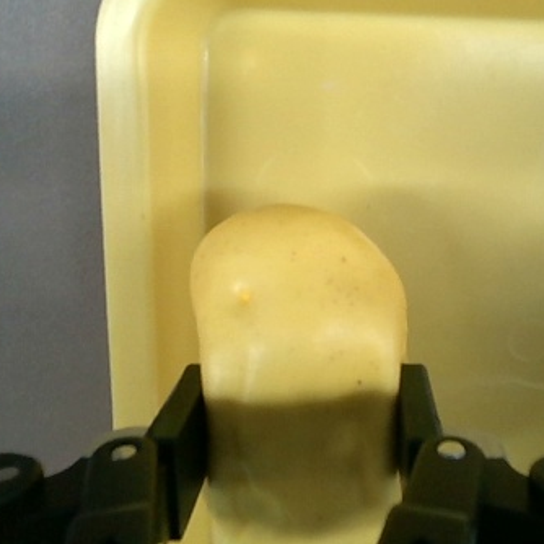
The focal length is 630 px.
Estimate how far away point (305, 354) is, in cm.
13.3
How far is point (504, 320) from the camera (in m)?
0.228
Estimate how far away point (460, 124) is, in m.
0.216
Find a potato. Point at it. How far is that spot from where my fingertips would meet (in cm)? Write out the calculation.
Where the fingertips would meet: at (305, 426), depth ~ 16.4 cm
Potato: at (300, 344), depth ~ 13.3 cm
Forward = object depth - fingertip depth = 13.3 - 16.4 = -3.1 cm
Right of the fingertips ~ 0.1 cm
Down from the fingertips ~ -2.9 cm
Total distance = sqrt(forward**2 + right**2 + down**2) = sqrt((-3.1)**2 + 0.1**2 + (-2.9)**2) = 4.2 cm
